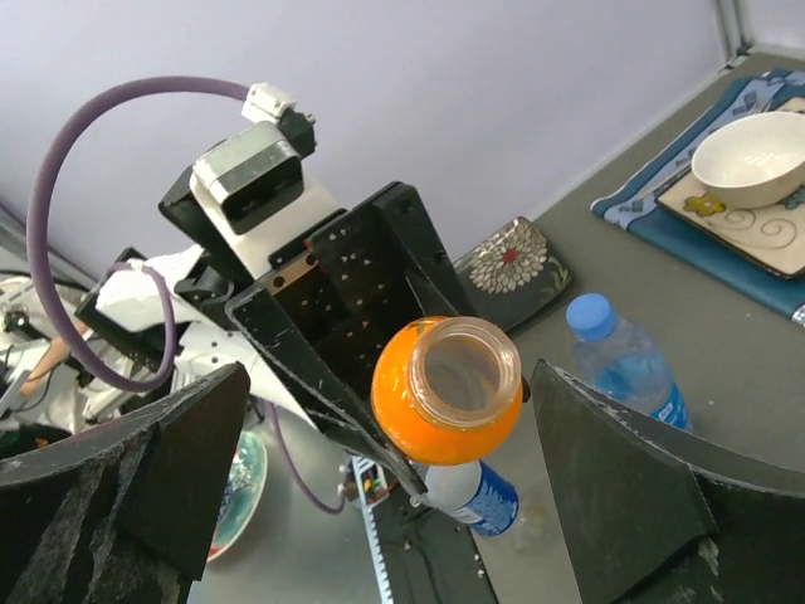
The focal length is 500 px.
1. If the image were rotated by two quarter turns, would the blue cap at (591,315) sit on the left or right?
left
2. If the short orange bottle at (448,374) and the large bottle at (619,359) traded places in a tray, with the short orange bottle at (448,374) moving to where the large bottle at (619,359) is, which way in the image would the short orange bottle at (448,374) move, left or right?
right
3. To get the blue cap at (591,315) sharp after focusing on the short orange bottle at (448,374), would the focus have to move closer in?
no
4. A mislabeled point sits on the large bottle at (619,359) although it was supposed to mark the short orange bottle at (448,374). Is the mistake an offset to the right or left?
right
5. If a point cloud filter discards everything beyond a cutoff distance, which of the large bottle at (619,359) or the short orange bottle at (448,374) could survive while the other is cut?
the short orange bottle
